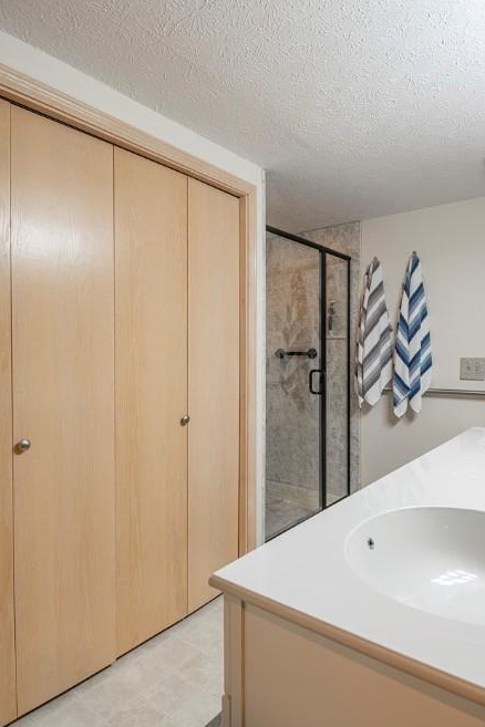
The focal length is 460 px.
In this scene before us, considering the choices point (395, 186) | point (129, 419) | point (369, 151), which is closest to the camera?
point (129, 419)

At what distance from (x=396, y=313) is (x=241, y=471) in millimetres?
1649

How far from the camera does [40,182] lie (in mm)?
1465

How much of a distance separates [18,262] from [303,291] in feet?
6.63

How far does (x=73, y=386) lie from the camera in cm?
156

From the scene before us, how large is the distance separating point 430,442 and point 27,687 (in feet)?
8.52

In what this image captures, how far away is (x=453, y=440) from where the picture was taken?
6.54 feet

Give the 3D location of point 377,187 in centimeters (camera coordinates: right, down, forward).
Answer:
(77, -101, 265)

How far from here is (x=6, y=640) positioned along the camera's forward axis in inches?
54.6

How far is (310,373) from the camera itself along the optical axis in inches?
123

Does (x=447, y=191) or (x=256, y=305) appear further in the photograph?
(x=447, y=191)

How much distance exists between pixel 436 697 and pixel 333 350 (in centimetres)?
293

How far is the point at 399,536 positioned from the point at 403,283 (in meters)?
2.32

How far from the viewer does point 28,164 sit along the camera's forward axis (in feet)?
4.72

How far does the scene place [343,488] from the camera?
3.40 m

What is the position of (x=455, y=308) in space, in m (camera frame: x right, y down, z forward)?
(1.37, -0.36, 2.95)

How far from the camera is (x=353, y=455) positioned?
340 centimetres

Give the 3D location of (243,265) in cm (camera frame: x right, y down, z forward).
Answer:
(0, -48, 226)

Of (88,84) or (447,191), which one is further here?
(447,191)

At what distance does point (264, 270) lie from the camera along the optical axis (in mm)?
2377

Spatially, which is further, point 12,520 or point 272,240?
point 272,240

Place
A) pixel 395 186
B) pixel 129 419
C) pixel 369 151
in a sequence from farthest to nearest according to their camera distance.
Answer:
pixel 395 186 → pixel 369 151 → pixel 129 419

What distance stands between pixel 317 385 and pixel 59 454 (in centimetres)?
199
